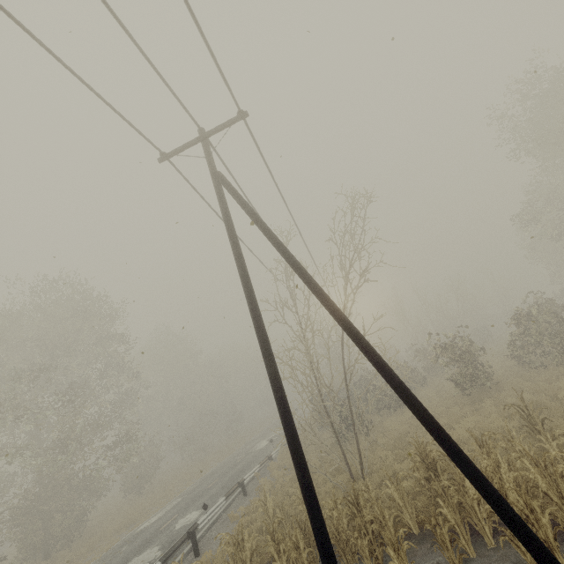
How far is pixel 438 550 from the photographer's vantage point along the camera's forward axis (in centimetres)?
704

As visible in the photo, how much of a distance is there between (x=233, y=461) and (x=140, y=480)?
1034 centimetres

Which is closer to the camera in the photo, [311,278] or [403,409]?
[311,278]

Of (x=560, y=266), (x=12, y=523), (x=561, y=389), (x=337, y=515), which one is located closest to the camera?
(x=337, y=515)

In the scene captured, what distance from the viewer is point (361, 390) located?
22672 millimetres

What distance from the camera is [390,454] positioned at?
12547 mm

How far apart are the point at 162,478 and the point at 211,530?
23.8 m

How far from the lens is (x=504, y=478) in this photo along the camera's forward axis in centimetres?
633

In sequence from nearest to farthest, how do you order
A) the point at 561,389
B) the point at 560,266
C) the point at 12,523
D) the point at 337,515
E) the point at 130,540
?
the point at 337,515
the point at 561,389
the point at 130,540
the point at 12,523
the point at 560,266

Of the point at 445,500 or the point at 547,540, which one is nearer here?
the point at 547,540

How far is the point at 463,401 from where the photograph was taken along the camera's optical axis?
16.1m

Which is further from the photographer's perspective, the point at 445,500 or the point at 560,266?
the point at 560,266

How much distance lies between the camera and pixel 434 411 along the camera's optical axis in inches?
654

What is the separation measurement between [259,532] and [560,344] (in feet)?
59.7

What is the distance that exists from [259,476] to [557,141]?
2949 cm

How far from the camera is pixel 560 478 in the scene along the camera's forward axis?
5.84 meters

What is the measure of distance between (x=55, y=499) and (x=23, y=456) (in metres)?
5.59

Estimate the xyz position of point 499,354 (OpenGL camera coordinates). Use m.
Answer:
(19.07, -6.38, -24.75)

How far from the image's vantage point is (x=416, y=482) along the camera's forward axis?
9453 millimetres

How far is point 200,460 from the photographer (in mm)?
34812
